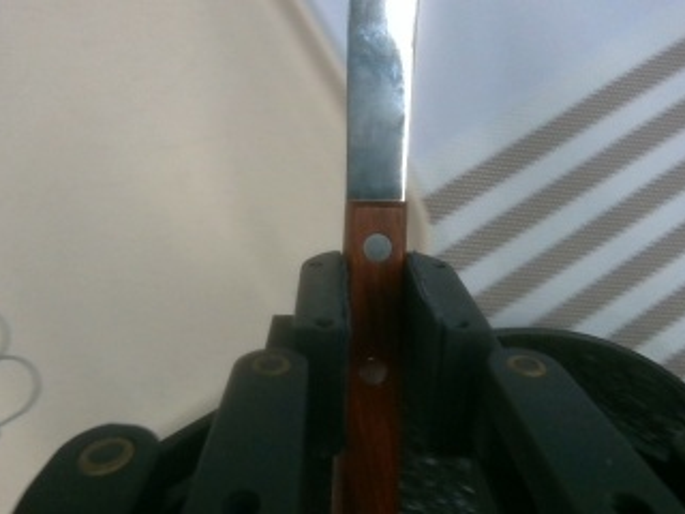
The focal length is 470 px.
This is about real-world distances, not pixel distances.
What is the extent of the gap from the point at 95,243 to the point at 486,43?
7.09 inches

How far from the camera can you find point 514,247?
196mm

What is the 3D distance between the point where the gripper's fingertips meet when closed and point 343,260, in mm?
23

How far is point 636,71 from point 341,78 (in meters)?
0.132

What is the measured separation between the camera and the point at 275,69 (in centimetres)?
18.5

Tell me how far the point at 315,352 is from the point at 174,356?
128 mm

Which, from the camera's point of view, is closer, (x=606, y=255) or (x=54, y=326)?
(x=54, y=326)

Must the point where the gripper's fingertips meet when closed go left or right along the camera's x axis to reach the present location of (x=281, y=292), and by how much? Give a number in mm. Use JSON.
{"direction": "left", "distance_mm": 30}

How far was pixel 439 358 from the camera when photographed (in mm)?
70

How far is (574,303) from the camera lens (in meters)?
0.198

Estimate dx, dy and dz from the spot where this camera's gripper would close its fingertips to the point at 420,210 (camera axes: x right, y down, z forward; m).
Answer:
(0.026, -0.025, 0.079)

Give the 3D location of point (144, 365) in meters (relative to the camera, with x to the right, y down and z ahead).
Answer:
(-0.077, 0.042, 0.179)

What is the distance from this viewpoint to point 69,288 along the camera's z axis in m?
0.177

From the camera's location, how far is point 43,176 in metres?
0.176

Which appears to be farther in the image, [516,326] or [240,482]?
[516,326]

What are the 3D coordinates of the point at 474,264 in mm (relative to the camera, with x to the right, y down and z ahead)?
(54, 3, 194)

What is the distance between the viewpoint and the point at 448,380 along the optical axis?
71mm

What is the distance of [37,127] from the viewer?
176mm

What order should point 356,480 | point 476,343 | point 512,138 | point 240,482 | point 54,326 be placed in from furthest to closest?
point 512,138 > point 54,326 > point 356,480 > point 476,343 > point 240,482

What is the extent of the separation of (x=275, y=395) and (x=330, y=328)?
0.014 meters

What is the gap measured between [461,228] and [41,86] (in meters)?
0.175

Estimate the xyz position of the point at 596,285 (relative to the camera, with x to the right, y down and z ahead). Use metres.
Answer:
(0.107, 0.012, 0.199)

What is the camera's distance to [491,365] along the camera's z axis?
0.222ft

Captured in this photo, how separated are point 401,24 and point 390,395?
0.070 meters

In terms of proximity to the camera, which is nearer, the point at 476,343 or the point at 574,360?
the point at 476,343

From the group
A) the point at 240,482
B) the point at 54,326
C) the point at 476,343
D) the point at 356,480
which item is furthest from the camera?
the point at 54,326

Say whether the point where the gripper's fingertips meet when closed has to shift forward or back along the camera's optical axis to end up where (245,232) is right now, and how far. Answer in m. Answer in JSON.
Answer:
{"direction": "forward", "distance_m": 0.071}
